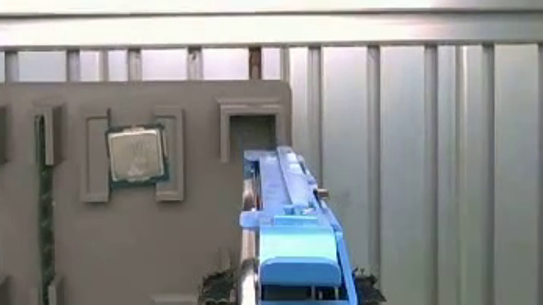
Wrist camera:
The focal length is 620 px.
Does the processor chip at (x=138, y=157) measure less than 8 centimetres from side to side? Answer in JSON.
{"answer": true}

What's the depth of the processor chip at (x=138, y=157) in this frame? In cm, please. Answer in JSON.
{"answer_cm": 38.5}

